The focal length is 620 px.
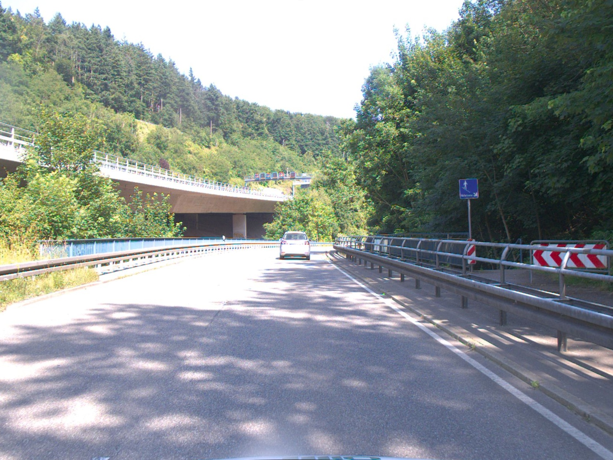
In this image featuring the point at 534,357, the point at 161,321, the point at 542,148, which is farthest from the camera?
the point at 542,148

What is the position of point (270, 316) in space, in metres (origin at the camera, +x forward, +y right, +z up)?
(11.09, -0.64, -1.47)

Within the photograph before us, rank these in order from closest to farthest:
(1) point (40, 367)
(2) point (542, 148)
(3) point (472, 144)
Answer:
1. (1) point (40, 367)
2. (2) point (542, 148)
3. (3) point (472, 144)

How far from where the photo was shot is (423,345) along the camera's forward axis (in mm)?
8353

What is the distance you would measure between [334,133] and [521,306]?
40.2 metres

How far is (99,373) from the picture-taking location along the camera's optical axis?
649cm

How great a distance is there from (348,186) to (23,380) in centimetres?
4051

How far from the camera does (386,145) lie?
45.8 metres

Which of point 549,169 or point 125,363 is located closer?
point 125,363

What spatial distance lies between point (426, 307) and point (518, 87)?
11.9 m

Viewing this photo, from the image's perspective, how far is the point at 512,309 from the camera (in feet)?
27.4

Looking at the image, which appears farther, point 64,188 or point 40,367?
point 64,188

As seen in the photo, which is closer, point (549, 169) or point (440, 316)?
point (440, 316)

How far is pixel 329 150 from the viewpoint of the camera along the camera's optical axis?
45623 millimetres

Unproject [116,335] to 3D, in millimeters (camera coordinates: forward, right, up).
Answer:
(8894, -2740, -1443)

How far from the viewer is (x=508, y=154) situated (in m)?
22.0

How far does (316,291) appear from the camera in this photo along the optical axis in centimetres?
1540

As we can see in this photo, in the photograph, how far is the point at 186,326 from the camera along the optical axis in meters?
9.83

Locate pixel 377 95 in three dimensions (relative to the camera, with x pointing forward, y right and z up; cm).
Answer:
(4390, 500, 909)

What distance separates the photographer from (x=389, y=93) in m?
43.6

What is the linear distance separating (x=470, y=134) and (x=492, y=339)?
1762cm

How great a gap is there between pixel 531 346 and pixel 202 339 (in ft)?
14.3

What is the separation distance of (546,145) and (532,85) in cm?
205
